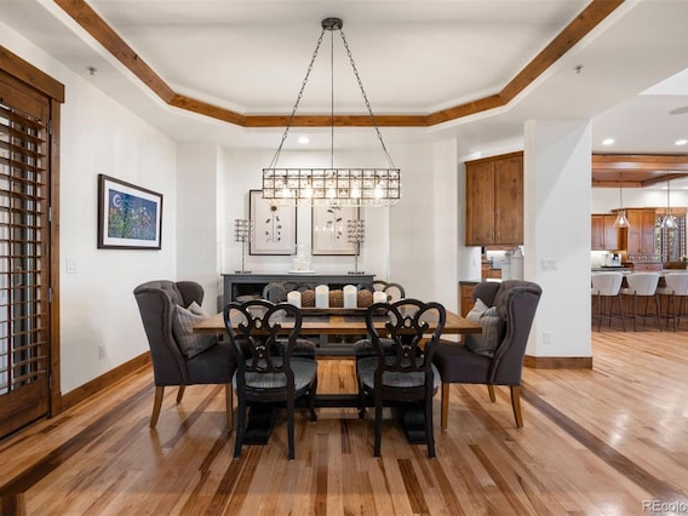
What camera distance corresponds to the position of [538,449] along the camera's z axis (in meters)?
2.59

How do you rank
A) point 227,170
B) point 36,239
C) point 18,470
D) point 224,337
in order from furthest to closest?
point 227,170 > point 224,337 > point 36,239 > point 18,470

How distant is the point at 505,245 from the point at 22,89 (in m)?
5.15

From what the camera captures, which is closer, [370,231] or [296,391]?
[296,391]

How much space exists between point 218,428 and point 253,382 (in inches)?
27.4

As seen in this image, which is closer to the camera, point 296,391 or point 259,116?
point 296,391

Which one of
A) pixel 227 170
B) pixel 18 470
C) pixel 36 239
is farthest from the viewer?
pixel 227 170

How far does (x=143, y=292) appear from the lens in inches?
105

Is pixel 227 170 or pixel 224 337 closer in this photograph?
pixel 224 337

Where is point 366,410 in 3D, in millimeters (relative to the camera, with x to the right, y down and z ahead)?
(173, 1185, 3180)

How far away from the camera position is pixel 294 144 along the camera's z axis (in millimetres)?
5433

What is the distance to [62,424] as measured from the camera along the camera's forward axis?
9.38ft

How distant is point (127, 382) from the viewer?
3.87 meters

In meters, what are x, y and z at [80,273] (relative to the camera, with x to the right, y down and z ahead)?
(-2.20, 0.13, 3.35)

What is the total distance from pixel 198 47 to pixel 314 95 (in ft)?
4.53

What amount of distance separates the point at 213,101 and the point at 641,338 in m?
6.62

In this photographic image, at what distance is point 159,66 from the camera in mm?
3685

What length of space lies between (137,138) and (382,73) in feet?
8.70

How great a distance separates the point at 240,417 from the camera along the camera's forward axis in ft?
8.00

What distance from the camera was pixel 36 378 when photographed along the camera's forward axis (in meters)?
2.85

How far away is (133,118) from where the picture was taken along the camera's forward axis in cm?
421

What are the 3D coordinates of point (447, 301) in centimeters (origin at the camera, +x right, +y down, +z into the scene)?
(135, 56, 534)

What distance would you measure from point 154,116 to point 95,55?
1.34 m
